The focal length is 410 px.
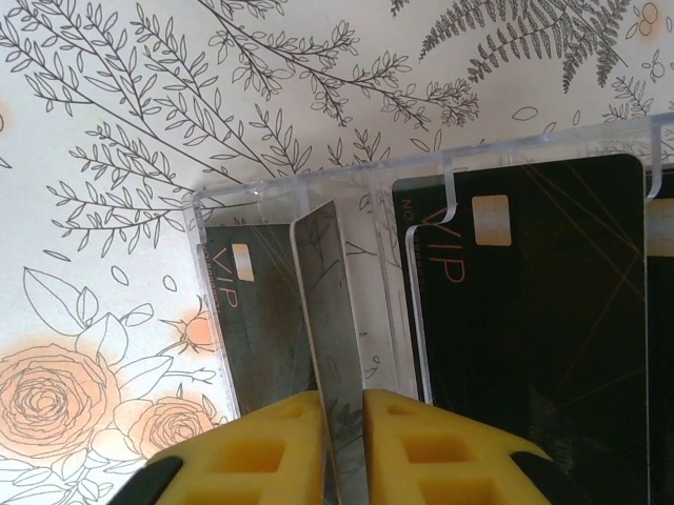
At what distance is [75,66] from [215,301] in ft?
0.27

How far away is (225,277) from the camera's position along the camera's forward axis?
0.12 metres

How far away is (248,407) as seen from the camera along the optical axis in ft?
0.43

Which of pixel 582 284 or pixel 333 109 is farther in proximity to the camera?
pixel 333 109

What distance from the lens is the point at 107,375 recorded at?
137 mm

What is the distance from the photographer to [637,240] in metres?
0.07

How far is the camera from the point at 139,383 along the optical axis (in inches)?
5.53

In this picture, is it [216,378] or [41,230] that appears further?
[216,378]

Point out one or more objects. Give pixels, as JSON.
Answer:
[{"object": "clear tray", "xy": [317, 182]}]

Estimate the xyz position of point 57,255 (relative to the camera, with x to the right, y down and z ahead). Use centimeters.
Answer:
(-8.9, 0.1, 12.8)

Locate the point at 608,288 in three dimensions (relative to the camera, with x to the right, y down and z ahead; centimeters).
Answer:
(4.9, 0.7, 7.4)

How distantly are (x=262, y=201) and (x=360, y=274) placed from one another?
0.04 metres

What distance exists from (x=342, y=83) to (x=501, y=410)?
0.12 meters

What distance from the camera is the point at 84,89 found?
0.405 ft

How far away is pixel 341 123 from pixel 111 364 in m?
0.12

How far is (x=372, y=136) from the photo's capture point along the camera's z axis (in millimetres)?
151

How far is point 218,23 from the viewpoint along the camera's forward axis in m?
0.13

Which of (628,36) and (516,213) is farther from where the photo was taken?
(628,36)
